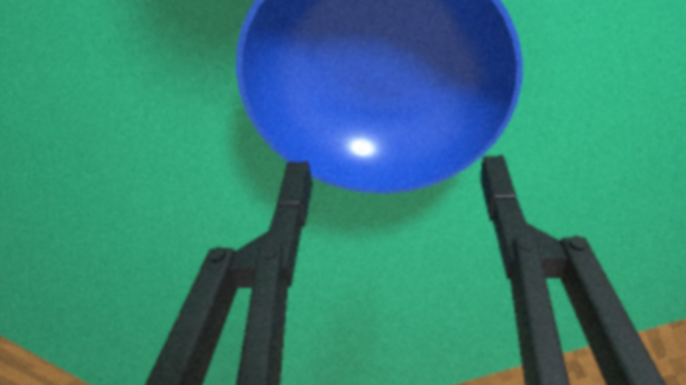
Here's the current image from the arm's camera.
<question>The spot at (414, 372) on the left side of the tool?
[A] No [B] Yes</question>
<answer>[A]</answer>
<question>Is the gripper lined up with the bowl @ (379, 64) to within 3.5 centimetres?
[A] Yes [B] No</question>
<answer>[A]</answer>
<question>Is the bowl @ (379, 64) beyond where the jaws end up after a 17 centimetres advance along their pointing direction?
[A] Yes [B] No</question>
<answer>[B]</answer>
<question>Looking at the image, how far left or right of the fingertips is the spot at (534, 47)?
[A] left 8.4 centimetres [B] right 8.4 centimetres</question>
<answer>[B]</answer>
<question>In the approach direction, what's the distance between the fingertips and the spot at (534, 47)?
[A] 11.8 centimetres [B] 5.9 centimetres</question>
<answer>[A]</answer>
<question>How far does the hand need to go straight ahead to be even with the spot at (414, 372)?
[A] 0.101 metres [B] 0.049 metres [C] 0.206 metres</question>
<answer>[A]</answer>
